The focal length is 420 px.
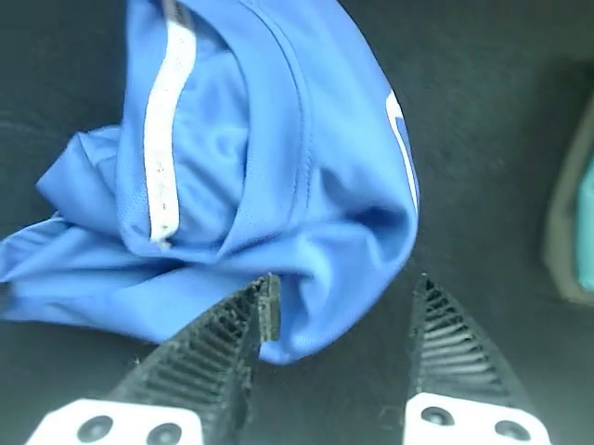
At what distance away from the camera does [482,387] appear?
0.086 metres

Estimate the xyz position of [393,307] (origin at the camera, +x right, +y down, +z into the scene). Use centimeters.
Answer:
(5.6, 5.1, 23.3)

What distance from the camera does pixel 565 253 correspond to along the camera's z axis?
0.209m

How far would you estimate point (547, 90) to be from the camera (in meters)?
0.221

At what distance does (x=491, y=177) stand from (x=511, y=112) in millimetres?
35

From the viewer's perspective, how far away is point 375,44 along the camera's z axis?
0.225 metres

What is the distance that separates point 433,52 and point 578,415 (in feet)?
0.700

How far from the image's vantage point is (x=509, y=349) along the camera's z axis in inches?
9.08

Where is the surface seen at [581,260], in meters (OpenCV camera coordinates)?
(0.137, 0.022, 0.200)

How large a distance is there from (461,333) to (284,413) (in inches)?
6.67

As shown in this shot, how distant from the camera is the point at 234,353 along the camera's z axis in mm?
94

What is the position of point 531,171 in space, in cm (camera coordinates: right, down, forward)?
(12.6, -2.3, 22.4)

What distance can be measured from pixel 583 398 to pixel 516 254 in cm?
8.8

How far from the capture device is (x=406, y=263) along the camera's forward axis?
0.231 m

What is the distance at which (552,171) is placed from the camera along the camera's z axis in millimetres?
223

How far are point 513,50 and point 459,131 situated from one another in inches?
1.94

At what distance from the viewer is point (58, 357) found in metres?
0.247

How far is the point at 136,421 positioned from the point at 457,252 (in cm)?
19.5
